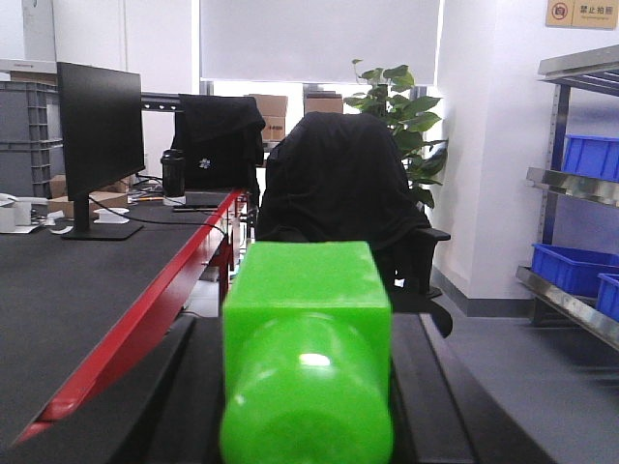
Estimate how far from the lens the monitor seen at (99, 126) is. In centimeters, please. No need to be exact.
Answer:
123 centimeters
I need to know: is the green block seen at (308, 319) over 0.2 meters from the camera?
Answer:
No
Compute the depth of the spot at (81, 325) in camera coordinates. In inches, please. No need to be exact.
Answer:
31 inches
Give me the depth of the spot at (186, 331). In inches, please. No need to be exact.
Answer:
4 inches
